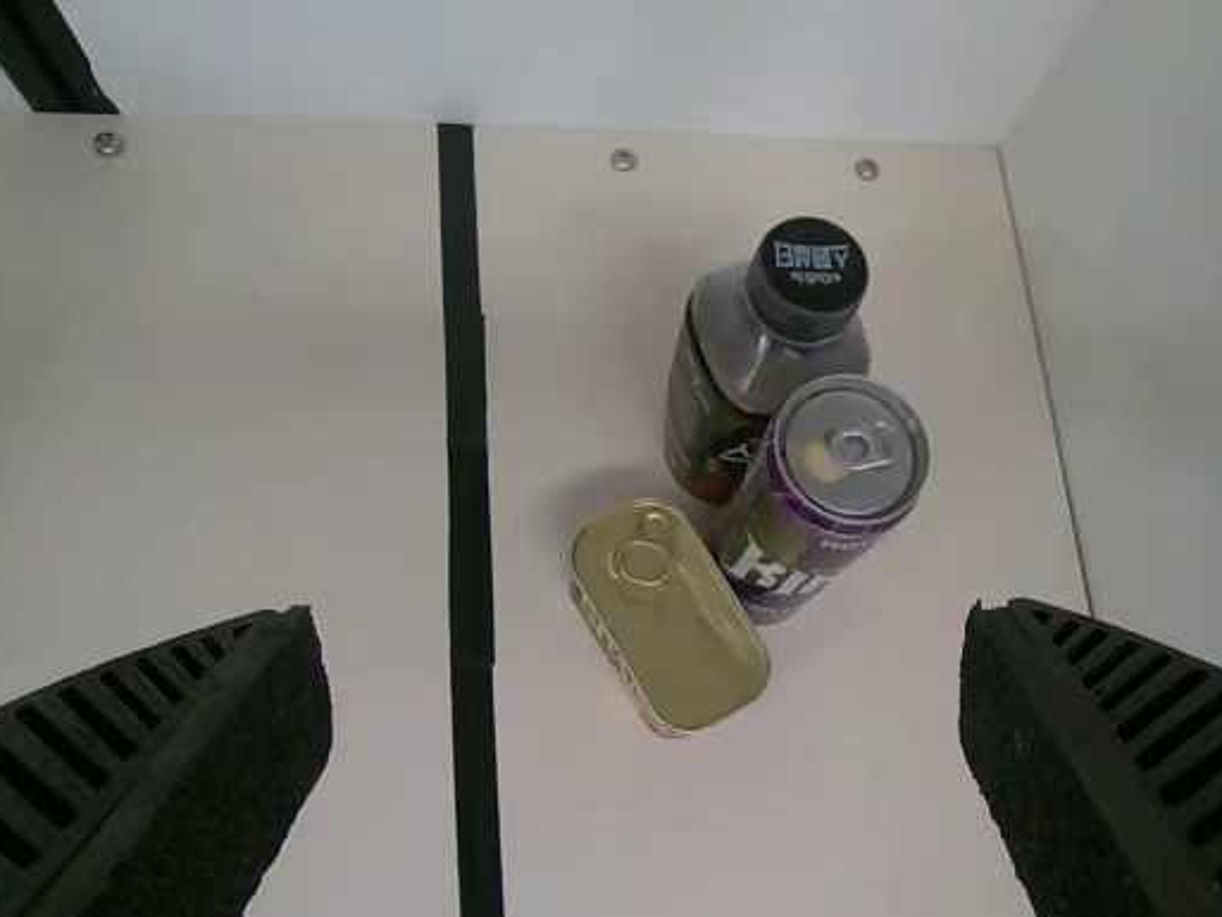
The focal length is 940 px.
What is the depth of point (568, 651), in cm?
43.3
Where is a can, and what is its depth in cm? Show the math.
Location: (839, 475)
Endpoints: (767, 441), (864, 550)
Apparent size = sqrt((864 - 767)**2 + (550 - 441)**2) = 146 px
Actual size ~ 5.1 cm
Depth = focal length * actual size / apparent size = 940 * 5.1 / 146 = 32.8 cm
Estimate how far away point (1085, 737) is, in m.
0.086
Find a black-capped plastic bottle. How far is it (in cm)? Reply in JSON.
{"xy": [770, 322], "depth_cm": 32.8}
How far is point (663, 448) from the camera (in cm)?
46.9
